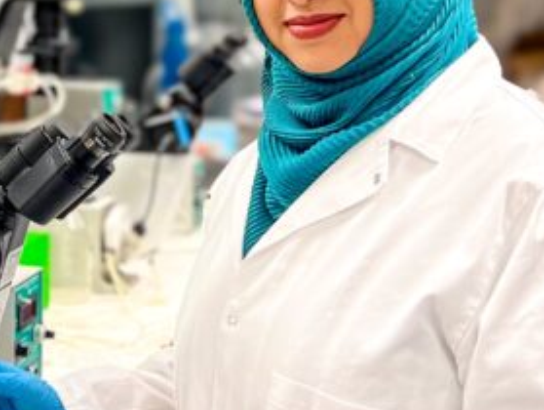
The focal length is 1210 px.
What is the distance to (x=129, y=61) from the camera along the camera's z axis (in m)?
3.80

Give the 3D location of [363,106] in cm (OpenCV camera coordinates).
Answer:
(9, -10, 122)

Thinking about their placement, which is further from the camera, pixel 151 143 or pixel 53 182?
pixel 151 143

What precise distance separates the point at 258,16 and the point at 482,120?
0.86 feet

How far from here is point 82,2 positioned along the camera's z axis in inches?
126

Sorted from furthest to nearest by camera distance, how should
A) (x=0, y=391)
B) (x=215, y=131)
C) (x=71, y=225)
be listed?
(x=215, y=131)
(x=71, y=225)
(x=0, y=391)

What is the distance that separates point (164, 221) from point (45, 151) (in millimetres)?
1322

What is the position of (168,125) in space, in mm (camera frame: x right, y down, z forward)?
(-206, -157, 2410)

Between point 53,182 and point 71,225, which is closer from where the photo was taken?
point 53,182

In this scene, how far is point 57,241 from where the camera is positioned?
7.00ft

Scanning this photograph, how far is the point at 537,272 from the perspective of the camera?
1.05 meters

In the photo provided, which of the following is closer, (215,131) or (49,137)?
(49,137)

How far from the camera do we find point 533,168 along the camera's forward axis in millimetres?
1091

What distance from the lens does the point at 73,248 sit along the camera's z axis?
214 centimetres

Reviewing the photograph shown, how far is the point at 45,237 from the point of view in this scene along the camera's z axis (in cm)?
197

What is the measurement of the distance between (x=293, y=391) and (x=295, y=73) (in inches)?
13.2

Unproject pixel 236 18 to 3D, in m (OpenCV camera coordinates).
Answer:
(-0.13, -0.70, 4.61)

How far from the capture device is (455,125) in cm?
115

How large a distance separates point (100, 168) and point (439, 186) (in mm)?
342

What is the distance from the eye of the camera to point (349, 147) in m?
1.21

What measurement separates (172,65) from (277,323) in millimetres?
2702

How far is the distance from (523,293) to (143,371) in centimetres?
55

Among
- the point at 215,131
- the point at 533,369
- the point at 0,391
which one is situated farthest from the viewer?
the point at 215,131
